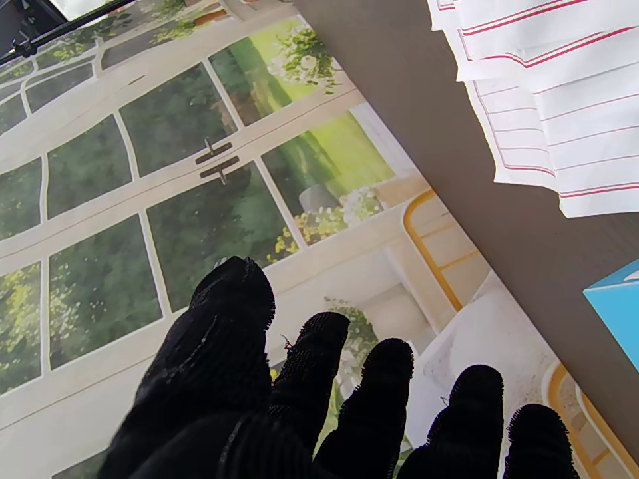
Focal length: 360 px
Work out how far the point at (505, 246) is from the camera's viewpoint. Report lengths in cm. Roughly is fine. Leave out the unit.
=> 40
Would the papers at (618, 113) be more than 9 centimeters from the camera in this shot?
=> Yes
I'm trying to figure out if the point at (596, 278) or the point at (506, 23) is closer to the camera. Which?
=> point at (506, 23)
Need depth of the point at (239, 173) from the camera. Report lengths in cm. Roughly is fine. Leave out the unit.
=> 60
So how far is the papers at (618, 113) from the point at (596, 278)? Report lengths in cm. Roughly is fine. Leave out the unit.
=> 15
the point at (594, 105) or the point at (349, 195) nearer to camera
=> point at (594, 105)
